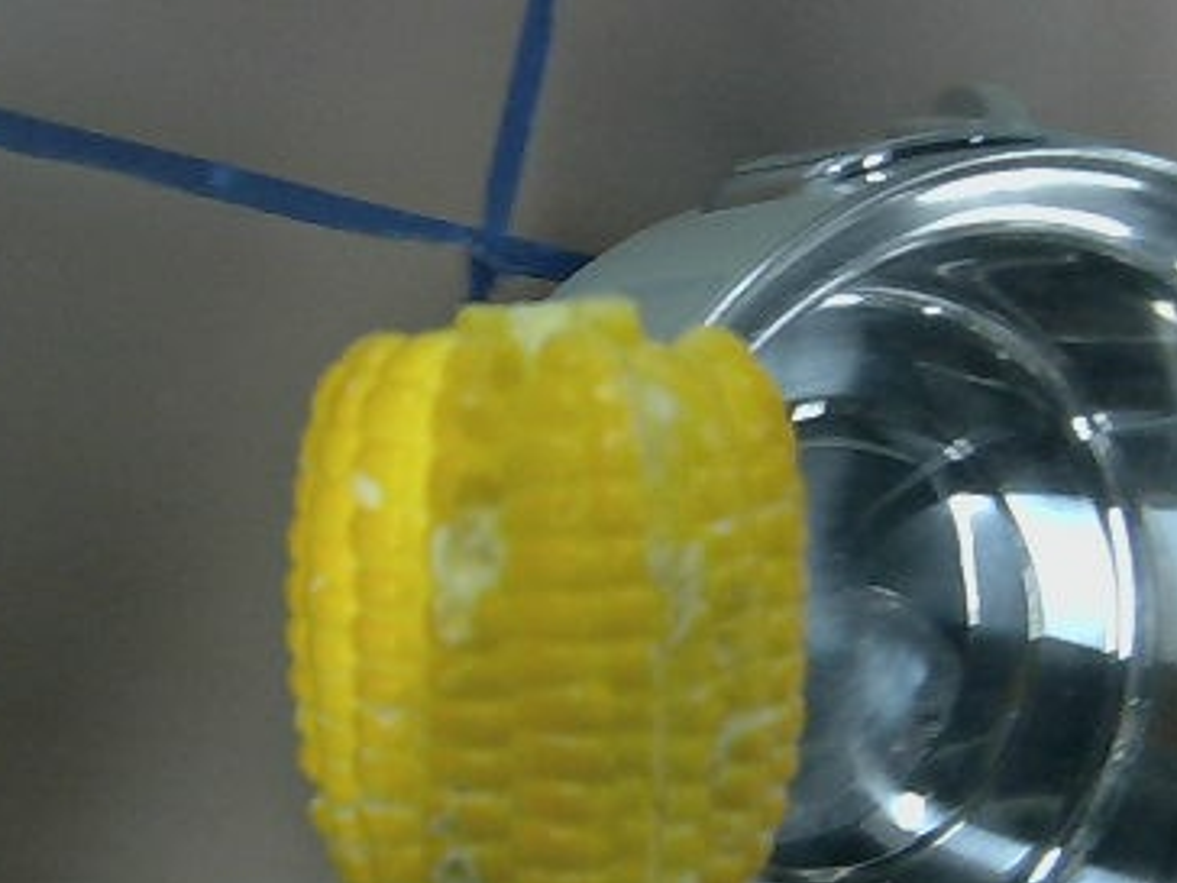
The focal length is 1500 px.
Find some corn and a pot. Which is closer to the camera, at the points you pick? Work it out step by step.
Corn: at (551, 690), depth ≈ 14.3 cm
Pot: at (1133, 658), depth ≈ 39.7 cm
Comparison: 14.3 < 39.7
Answer: corn
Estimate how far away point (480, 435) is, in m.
0.15
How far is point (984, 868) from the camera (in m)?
0.41
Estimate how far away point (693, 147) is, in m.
0.45
